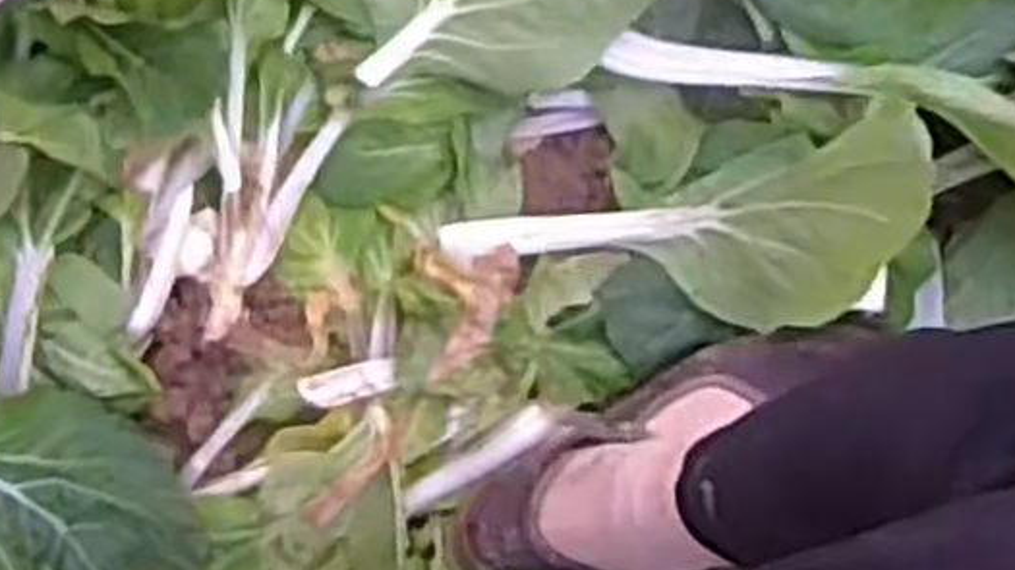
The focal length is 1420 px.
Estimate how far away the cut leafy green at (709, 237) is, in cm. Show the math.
Endpoints: (451, 253), (920, 116)
Physical span ≈ 23.8 cm
Apparent span = √((920 - 451)² + (253 - 116)²) = 489 px
Distance = focal length · physical span / apparent span = 1420 · 23.8 / 489 = 69.1 cm
